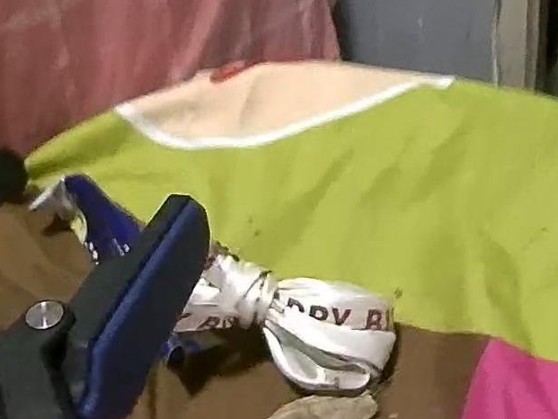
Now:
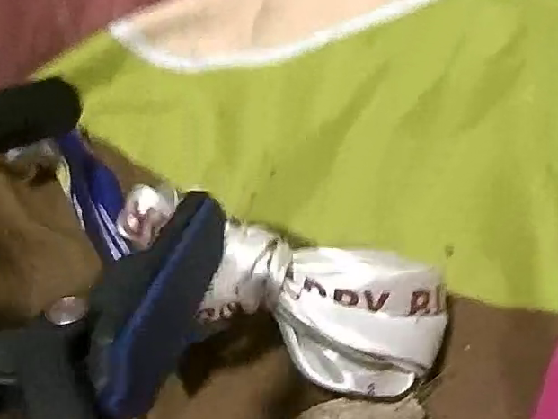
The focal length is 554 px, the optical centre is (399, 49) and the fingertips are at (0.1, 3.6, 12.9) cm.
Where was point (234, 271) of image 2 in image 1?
[233, 293]
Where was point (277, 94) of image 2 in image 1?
[259, 171]
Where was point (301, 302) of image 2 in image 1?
[285, 316]
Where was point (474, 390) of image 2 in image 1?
[416, 393]
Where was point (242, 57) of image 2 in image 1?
[230, 140]
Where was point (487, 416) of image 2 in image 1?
[426, 412]
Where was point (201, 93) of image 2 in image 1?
[196, 168]
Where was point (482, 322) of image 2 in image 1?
[422, 343]
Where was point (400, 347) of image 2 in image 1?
[359, 351]
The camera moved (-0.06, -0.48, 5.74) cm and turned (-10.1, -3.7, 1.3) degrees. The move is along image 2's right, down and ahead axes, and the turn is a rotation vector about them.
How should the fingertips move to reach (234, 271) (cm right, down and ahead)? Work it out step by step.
Match in image 1: (233, 293)
Lens distortion: too large to triangulate
Depth by eye ≈ 13.5 cm
Right of the camera ≈ -4.4 cm
Down from the camera ≈ 6.0 cm
From the fingertips = (right, down, depth) - fingertips = (-4.4, 6.0, 13.5) - (0.1, 3.6, 12.9) = (-4.5, 2.4, 0.6) cm
Between the fingers? no
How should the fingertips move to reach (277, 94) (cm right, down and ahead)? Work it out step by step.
Match in image 1: (259, 171)
Lens distortion: too large to triangulate
Depth by eye ≈ 25.8 cm
Right of the camera ≈ -5.8 cm
Down from the camera ≈ 2.2 cm
From the fingertips = (right, down, depth) - fingertips = (-5.8, 2.2, 25.8) - (0.1, 3.6, 12.9) = (-5.9, -1.4, 12.9) cm
Between the fingers? no
